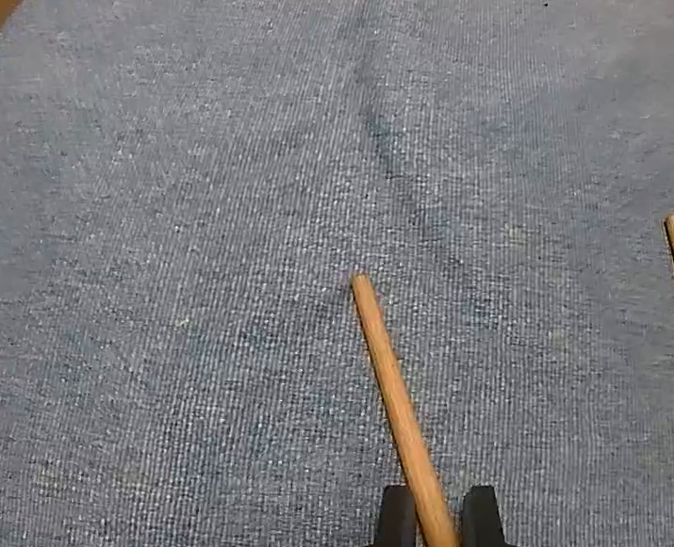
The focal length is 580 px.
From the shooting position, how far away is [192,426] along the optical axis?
0.128 m

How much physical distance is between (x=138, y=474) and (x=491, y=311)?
96mm

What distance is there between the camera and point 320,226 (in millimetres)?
152

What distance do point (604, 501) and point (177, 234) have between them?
0.129 m

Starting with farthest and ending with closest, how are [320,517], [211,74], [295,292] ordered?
[211,74]
[295,292]
[320,517]

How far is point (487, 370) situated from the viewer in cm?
13.6

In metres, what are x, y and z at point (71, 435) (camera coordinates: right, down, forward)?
(-0.065, 0.036, 0.125)

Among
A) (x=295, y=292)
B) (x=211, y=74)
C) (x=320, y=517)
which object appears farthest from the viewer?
(x=211, y=74)

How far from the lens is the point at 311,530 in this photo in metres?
0.118

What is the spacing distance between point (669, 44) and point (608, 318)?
0.144 m

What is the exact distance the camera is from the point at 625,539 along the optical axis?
0.117 meters

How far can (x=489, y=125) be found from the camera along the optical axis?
172 millimetres

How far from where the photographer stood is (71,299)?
141 mm

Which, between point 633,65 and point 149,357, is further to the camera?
point 633,65

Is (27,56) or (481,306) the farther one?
(27,56)

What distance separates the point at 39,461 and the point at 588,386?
0.139m

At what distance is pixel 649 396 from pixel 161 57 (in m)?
0.183

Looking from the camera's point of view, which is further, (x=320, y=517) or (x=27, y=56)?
(x=27, y=56)

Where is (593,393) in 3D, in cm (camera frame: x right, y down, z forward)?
(6.5, 3.0, 13.5)

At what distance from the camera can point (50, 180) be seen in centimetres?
15.7

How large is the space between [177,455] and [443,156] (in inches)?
4.28

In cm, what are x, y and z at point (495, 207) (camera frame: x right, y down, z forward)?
(4.4, -1.9, 15.8)

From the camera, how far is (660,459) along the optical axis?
12.7 cm
